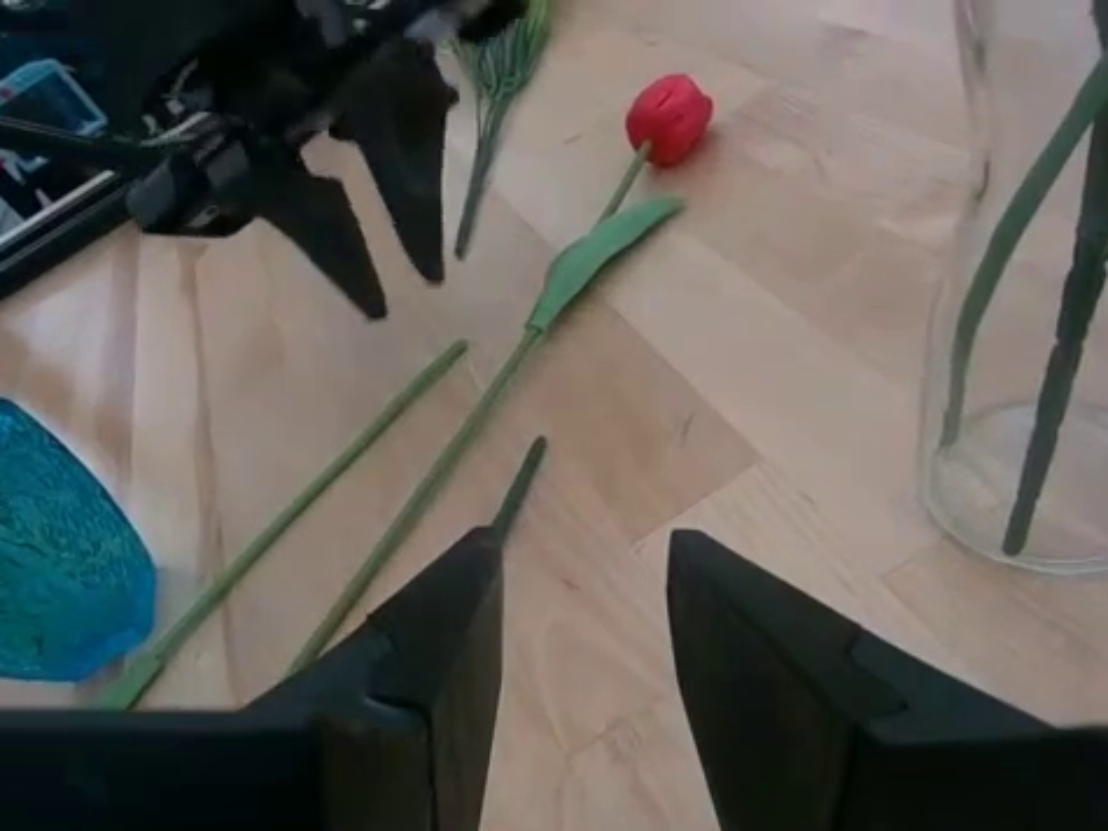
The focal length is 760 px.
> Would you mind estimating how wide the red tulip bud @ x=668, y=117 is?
That'd be about 3.6 centimetres.
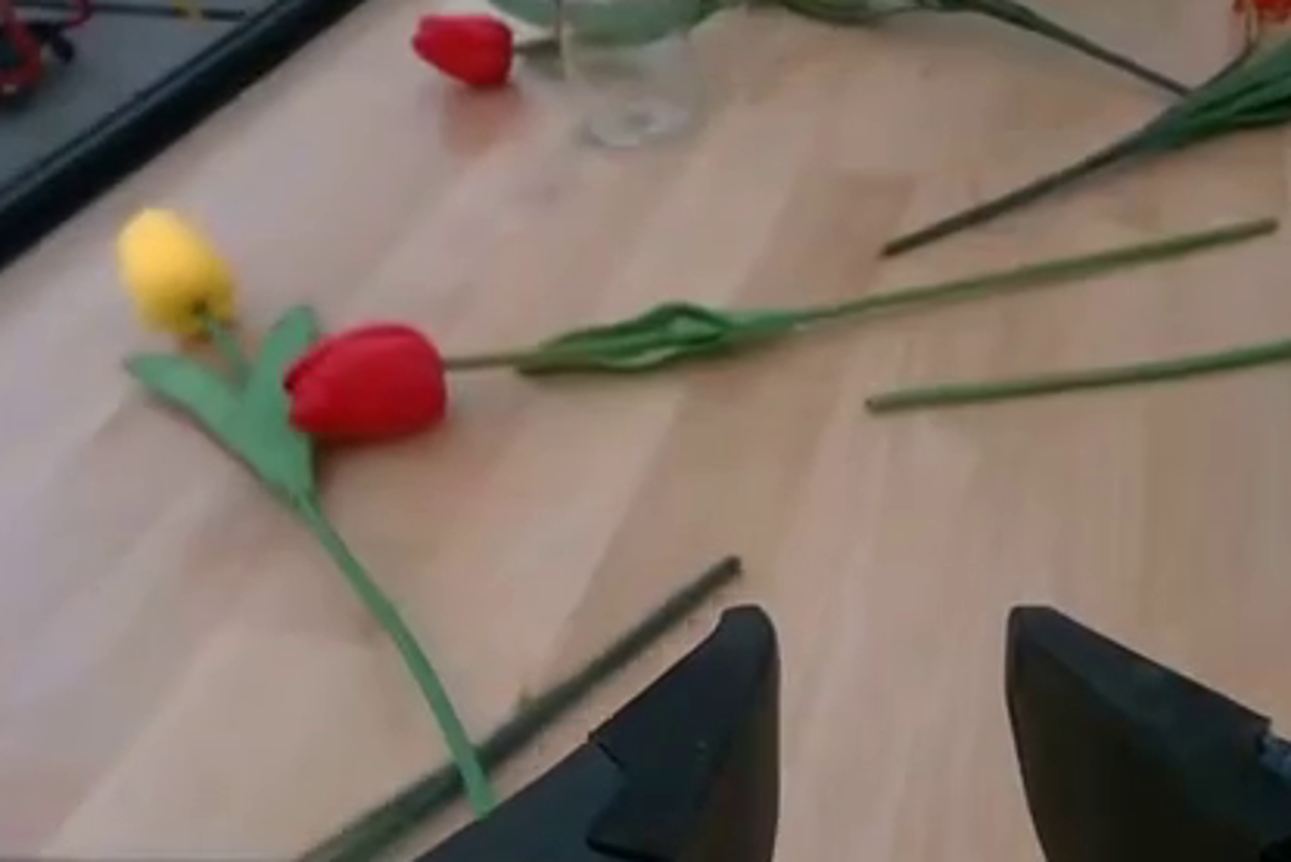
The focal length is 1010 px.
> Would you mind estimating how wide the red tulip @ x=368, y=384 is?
That'd be about 4.6 centimetres.
